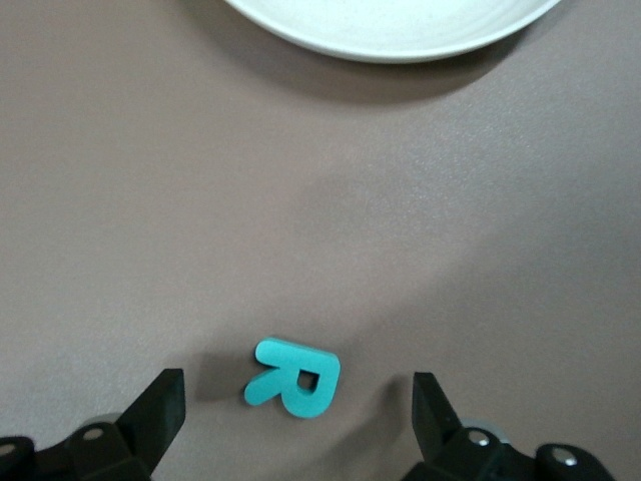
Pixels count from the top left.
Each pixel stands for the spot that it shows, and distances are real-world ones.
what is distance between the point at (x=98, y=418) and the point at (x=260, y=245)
Close to 9.5 cm.
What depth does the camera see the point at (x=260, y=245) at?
It's about 16.5 cm away.
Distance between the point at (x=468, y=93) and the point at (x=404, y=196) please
Close to 5.7 cm.
